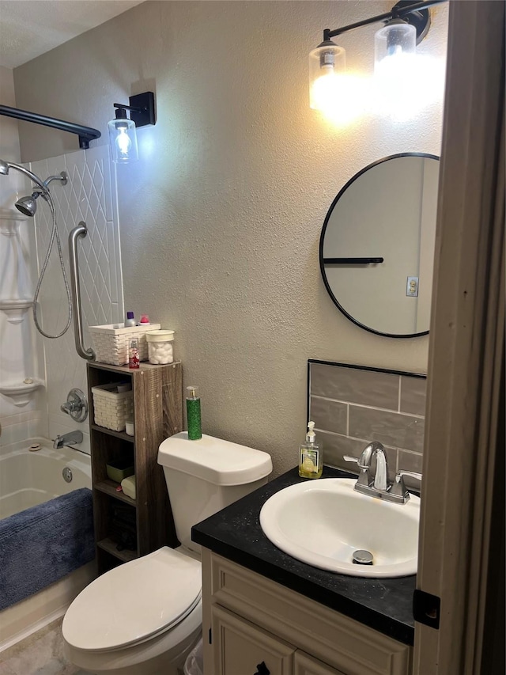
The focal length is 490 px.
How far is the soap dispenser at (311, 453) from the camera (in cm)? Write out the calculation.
Endpoints: (310, 420), (310, 479)
Real span: about 18.3 cm
Span in the image = 479 - 420 = 59 px
Distance from the camera = focal length * real span / span in the image = 490 * 18.3 / 59 = 152.0 cm
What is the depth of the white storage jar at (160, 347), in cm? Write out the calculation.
Endpoints: (160, 329), (160, 365)
Real span: about 14.2 cm
Span in the image = 365 - 329 = 36 px
Distance from the camera = focal length * real span / span in the image = 490 * 14.2 / 36 = 193.3 cm
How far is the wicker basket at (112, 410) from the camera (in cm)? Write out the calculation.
Endpoints: (113, 383), (113, 431)
Real span: about 19.3 cm
Span in the image = 431 - 383 = 48 px
Distance from the camera = focal length * real span / span in the image = 490 * 19.3 / 48 = 197.0 cm
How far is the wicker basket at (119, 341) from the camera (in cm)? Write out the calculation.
Endpoints: (88, 328), (160, 328)
Real span: about 28.8 cm
Span in the image = 160 - 88 = 72 px
Distance from the camera = focal length * real span / span in the image = 490 * 28.8 / 72 = 196.0 cm
